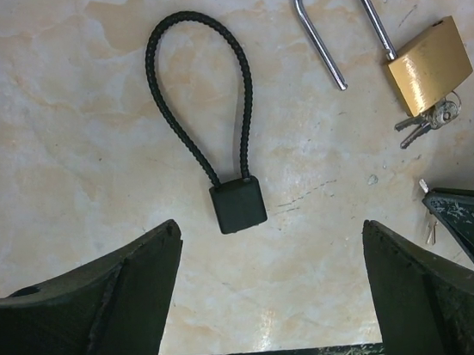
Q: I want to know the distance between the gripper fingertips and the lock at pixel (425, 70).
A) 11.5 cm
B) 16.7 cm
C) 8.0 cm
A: B
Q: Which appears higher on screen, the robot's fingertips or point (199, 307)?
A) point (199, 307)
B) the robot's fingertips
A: B
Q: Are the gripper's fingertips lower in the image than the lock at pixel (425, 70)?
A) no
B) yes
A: B
